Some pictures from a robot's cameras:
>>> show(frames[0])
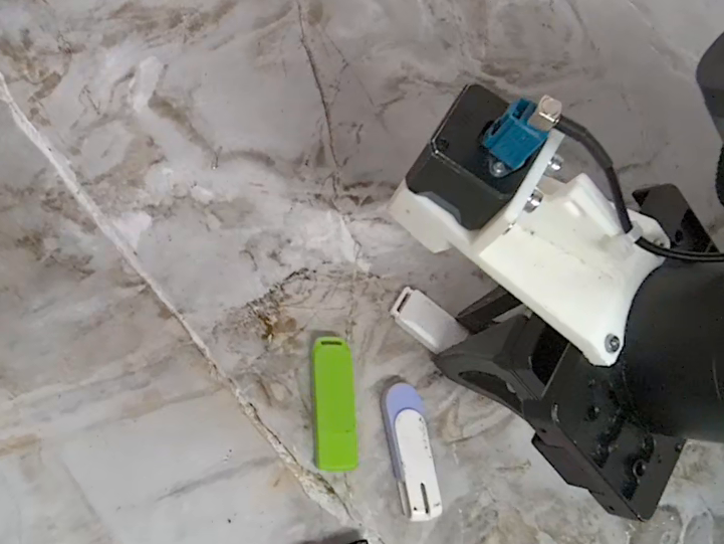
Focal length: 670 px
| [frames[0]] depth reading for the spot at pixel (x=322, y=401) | 313 mm |
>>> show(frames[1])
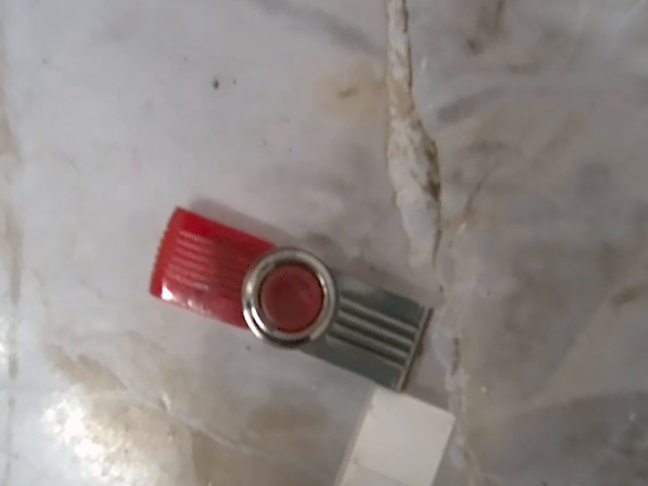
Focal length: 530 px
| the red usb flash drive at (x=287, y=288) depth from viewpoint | 101 mm |
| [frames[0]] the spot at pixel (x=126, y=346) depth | 292 mm |
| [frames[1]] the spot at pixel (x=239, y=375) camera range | 109 mm |
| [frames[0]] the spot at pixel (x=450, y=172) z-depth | 234 mm |
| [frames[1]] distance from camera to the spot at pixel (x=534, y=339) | 115 mm |
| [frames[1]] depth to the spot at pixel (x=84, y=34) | 114 mm |
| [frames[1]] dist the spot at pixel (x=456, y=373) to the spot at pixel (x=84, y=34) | 101 mm |
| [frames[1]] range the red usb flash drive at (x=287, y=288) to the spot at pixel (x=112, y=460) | 51 mm |
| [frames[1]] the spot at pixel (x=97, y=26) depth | 114 mm |
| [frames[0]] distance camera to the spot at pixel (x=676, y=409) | 244 mm |
